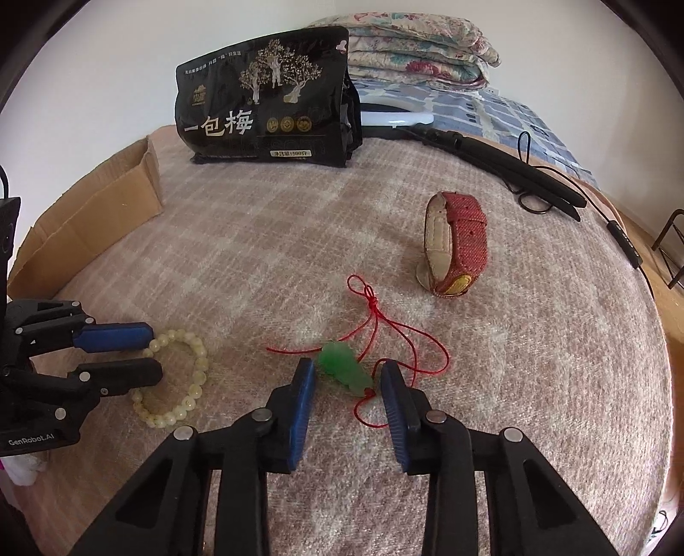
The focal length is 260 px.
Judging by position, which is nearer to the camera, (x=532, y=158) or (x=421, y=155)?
(x=421, y=155)

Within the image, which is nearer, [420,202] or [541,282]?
[541,282]

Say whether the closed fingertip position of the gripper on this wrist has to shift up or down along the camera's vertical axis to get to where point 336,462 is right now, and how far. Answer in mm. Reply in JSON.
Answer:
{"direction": "down", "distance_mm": 35}

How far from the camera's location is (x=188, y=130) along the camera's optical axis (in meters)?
0.244

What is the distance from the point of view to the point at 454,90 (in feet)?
2.157

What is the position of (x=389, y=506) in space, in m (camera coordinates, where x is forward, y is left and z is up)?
(0.084, -0.019, -0.089)

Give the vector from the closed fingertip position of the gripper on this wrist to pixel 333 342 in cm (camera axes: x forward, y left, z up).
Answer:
(0.2, 0.7, 1.3)

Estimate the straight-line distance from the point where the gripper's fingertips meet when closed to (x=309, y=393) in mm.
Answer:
32

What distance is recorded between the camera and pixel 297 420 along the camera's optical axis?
0.253ft

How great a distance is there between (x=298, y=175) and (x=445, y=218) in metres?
0.167

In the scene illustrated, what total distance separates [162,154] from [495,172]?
537 millimetres

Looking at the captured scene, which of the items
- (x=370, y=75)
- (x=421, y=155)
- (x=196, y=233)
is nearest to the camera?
(x=196, y=233)

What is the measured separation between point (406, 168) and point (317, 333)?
19.9 cm

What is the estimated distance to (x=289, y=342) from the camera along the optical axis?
133mm

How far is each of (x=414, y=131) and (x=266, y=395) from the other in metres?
0.335

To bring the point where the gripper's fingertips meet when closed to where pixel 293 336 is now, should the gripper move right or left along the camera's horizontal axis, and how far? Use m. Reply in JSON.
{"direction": "left", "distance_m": 0.028}

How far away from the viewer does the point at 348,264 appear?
16.3 cm

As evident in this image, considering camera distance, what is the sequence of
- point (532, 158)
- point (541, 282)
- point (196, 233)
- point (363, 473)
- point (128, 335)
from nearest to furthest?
point (363, 473), point (128, 335), point (541, 282), point (196, 233), point (532, 158)

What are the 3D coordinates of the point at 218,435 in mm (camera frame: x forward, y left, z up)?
(68, 40, -44)

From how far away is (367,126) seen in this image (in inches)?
10.91

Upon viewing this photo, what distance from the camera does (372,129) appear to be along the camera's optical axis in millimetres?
282

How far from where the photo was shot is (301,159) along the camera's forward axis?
0.812ft

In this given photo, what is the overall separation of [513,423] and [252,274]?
0.570 feet

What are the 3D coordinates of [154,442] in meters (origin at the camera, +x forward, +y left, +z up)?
(0.098, 0.102, -0.078)

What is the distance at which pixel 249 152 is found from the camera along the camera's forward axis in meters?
0.254

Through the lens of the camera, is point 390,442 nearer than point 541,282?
Yes

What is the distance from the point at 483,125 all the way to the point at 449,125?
11.8 centimetres
